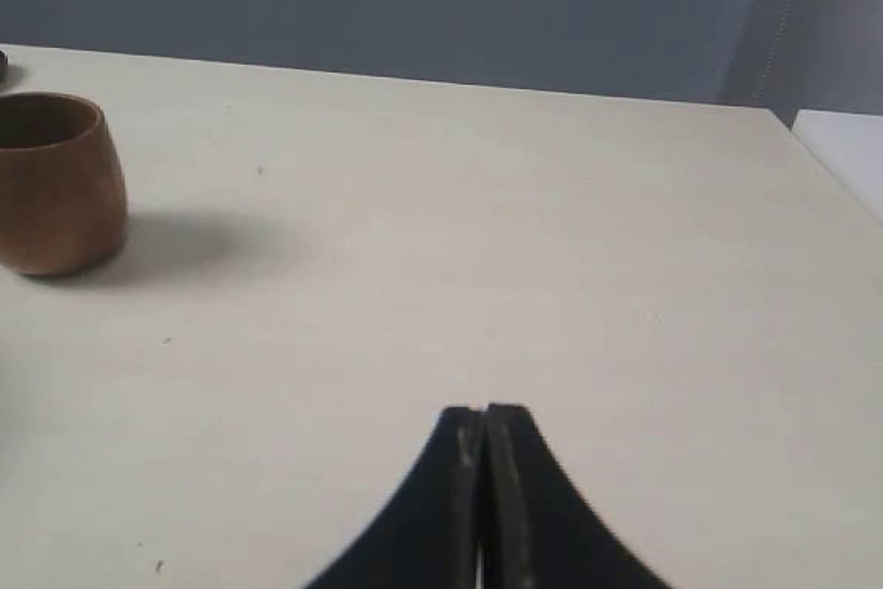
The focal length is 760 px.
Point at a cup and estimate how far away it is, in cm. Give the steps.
Location: (63, 195)
Edges: (63, 94), (63, 273)
Size in pixels = 273 - 94 = 179 px
Physical size ≈ 9.3 cm
Distance = focal length * physical size / size in pixels = 760 * 9.3 / 179 = 39.5 cm
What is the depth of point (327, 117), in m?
0.587
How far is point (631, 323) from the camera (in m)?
0.424
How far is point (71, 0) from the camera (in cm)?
82.5
